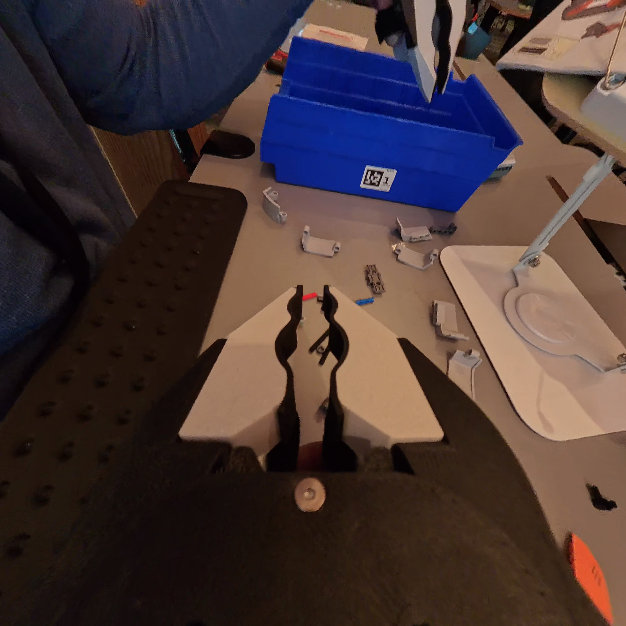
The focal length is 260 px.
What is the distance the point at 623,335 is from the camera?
300 millimetres

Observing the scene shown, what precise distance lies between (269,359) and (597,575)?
267 mm

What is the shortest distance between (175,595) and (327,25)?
141.2 centimetres

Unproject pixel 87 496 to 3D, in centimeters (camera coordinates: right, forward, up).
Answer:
(-12.7, 14.8, -10.4)

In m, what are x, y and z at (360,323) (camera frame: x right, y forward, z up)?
(0.018, 0.102, -0.004)

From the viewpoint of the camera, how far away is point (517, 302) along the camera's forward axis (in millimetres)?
292

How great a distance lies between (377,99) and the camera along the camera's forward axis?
1.407ft

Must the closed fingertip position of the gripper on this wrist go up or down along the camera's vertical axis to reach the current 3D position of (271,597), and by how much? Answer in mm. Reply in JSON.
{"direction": "down", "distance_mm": 56}

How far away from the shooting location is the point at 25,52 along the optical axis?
0.20 metres

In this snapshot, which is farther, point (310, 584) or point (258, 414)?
point (258, 414)

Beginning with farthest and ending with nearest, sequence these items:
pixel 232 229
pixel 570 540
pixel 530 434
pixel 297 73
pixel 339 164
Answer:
pixel 297 73, pixel 339 164, pixel 232 229, pixel 530 434, pixel 570 540

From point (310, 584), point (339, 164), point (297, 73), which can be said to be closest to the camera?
point (310, 584)

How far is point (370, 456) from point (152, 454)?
0.161ft

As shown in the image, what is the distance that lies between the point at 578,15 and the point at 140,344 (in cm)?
43.8

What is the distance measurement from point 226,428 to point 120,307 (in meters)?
0.20

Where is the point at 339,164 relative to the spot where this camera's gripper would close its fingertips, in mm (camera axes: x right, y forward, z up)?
(33, 176, 171)

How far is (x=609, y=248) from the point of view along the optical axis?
388mm

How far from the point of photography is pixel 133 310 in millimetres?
212

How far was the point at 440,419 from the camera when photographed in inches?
2.67

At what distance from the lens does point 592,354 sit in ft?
0.89

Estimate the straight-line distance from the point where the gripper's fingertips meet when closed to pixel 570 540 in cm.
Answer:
25.4

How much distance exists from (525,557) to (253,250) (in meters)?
0.29

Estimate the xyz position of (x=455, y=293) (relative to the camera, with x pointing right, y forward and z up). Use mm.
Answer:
(163, 300, 23)

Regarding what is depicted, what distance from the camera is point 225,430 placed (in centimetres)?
6.4

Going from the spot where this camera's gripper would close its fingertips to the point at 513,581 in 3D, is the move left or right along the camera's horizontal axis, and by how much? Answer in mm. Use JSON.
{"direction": "right", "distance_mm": 30}

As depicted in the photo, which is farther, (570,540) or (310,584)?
(570,540)

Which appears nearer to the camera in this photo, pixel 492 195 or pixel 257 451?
pixel 257 451
